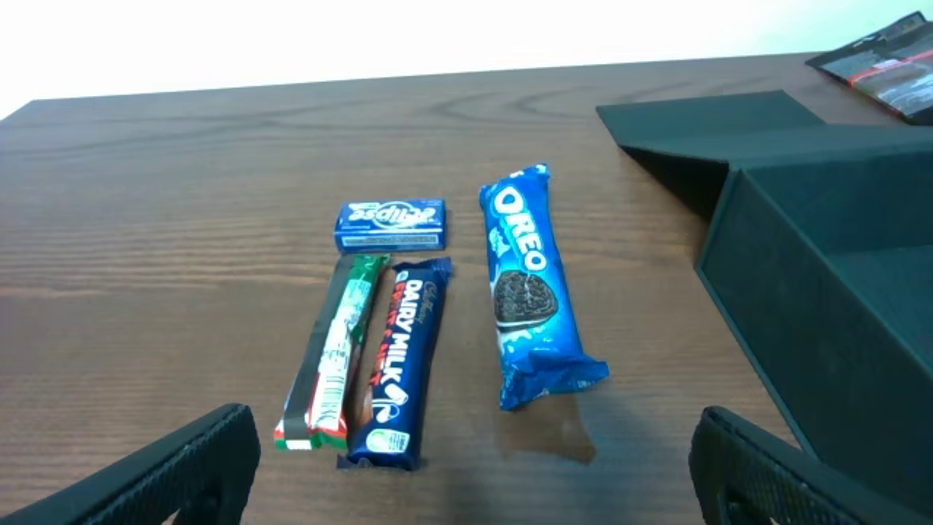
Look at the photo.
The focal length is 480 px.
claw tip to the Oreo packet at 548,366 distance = 14.1cm
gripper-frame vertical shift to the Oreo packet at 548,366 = down by 7.4cm
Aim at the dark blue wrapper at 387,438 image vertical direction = down
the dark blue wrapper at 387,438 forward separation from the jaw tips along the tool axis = 9.4cm
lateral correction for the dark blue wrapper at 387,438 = left by 3.9cm
